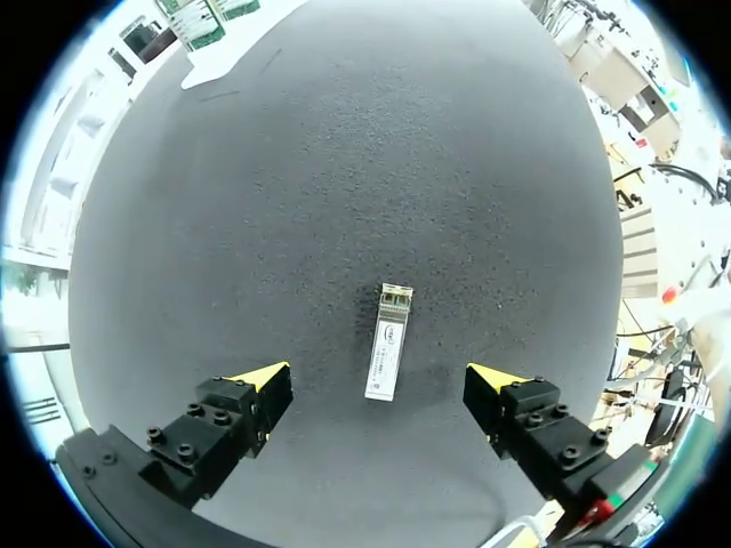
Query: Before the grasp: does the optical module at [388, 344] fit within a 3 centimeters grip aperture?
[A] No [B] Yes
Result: [B]
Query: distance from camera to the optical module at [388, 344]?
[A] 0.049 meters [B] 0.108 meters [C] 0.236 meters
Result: [B]
